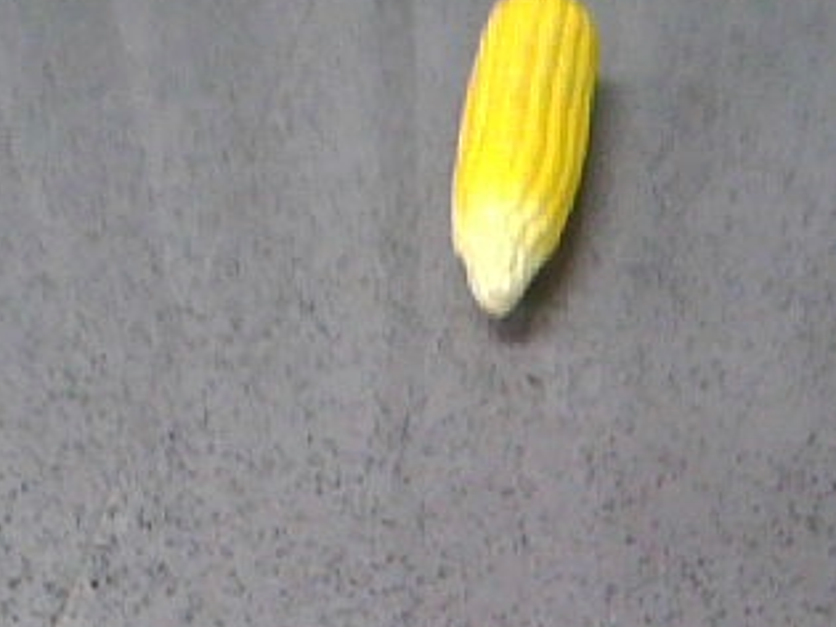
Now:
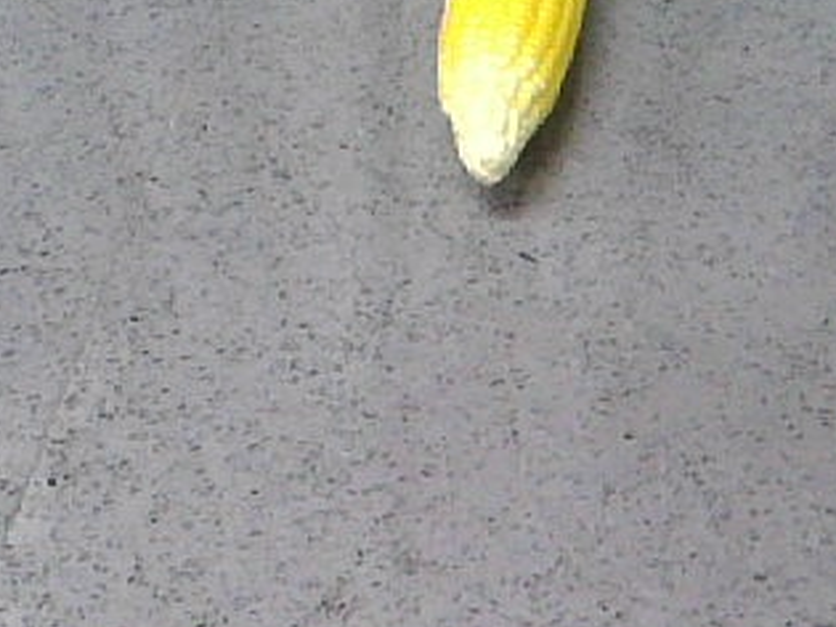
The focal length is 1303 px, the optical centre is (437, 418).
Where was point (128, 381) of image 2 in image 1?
[166, 492]
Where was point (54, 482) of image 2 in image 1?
[96, 584]
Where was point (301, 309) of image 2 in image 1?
[325, 427]
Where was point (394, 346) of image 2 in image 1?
[411, 460]
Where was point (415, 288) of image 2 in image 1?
[430, 407]
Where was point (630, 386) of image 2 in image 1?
[630, 496]
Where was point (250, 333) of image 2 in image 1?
[279, 449]
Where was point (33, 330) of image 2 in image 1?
[78, 448]
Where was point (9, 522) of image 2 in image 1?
[54, 621]
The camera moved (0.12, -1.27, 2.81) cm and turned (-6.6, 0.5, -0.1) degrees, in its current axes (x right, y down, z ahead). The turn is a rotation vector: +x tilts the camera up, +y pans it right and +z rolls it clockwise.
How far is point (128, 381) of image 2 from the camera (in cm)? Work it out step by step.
In image 1: (166, 492)
Lens distortion: small
Without the rotation = (166, 492) rotated by (6.6, -0.5, 0.1) degrees = (154, 341)
Shift in y = 341 − 381 = -40 px
Pixels from centre = 341 − 418 = -77 px
Depth = (focal length × move down − pixels from centre × move ahead) ÷ shift = (1303 × (-1.27) − (-77) × 2.81) ÷ (-40) = (-1654.81 − (-216.37)) ÷ (-40) = -1438.44 ÷ (-40) = 36.0 cm
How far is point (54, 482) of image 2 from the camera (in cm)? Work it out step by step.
In image 1: (96, 584)
Lens distortion: small
Without the rotation = (96, 584) rotated by (6.6, -0.5, 0.1) degrees = (86, 433)
Shift in y = 433 − 482 = -49 px
Pixels from centre = 433 − 418 = 15 px
Depth = (focal length × move down − pixels from centre × move ahead) ÷ shift = (1303 × (-1.27) − 15 × 2.81) ÷ (-49) = (-1654.81 − 42.15) ÷ (-49) = -1696.96 ÷ (-49) = 34.6 cm
